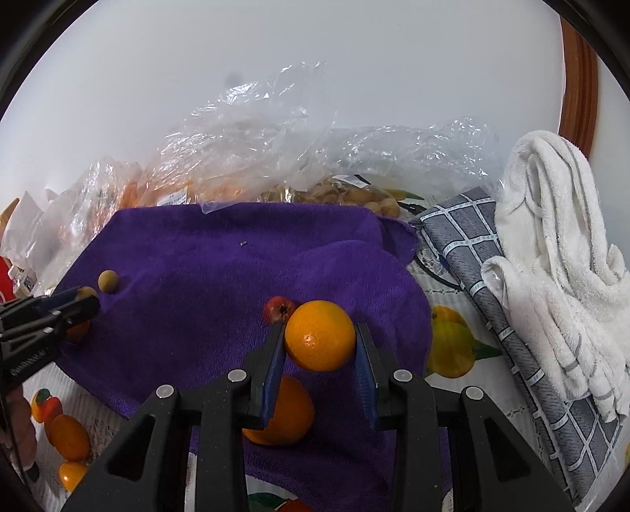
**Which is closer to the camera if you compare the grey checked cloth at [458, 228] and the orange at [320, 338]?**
The orange.

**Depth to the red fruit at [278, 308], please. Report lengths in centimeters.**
15.6 cm.

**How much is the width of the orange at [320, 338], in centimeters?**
3.1 cm.

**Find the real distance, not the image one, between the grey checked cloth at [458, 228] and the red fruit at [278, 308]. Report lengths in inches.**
6.7 in.

